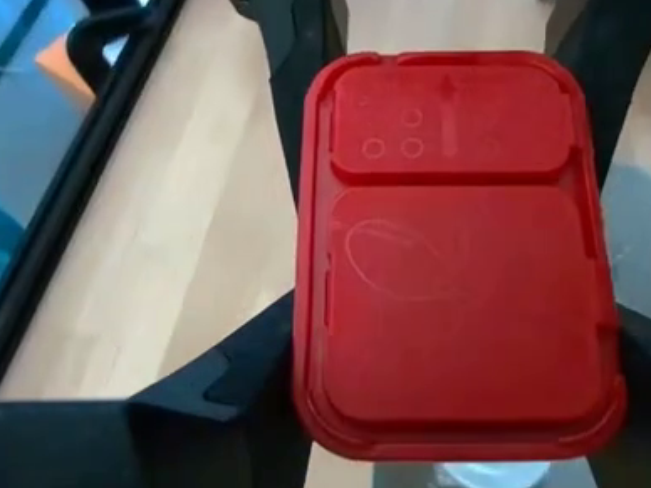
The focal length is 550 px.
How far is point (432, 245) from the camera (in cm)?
7.9
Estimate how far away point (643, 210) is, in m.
0.35
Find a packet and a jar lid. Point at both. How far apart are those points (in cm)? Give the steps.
Packet: pixel (455, 242), depth ≈ 7.9 cm
Jar lid: pixel (489, 485), depth ≈ 27.7 cm
Gap in the image plane ≈ 14.3 cm
Depth gap = 27.7 − 7.9 = 19.8 cm
Total distance = √(gap in the image plane² + depth gap²) = √(14.3² + 19.8²) = 24.4 cm
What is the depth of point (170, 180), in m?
0.40
